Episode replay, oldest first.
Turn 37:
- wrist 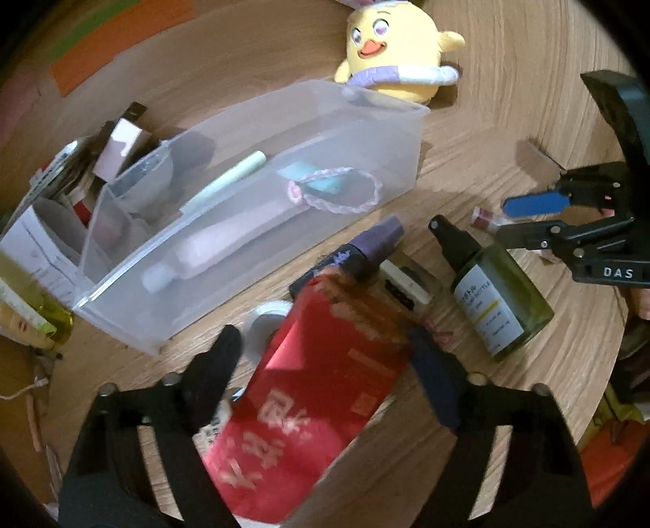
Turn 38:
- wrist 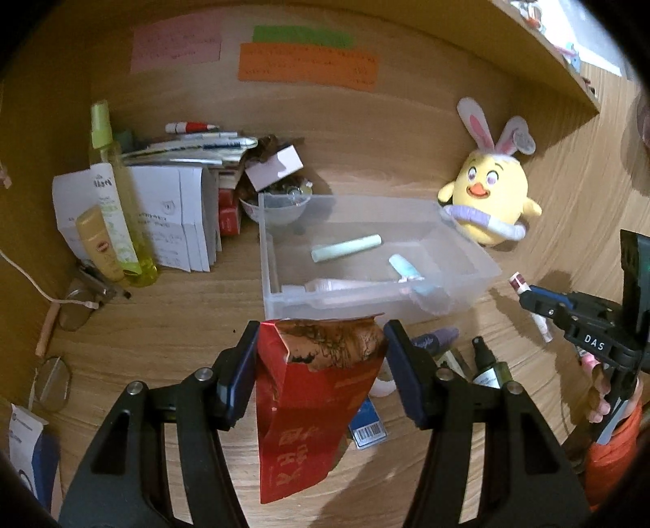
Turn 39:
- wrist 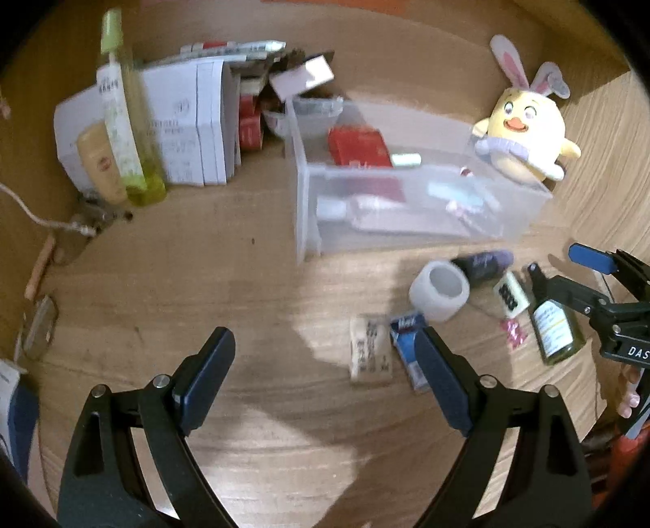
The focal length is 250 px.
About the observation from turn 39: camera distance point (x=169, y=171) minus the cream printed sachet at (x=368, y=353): 9 cm.
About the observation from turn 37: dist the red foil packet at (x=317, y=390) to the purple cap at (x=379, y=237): 10 cm.
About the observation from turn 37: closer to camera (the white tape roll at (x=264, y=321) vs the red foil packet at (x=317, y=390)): The red foil packet.
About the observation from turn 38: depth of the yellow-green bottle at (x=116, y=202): 18 cm.
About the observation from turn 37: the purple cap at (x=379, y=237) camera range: 15 cm.
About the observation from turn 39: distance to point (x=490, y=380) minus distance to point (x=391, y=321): -9 cm.
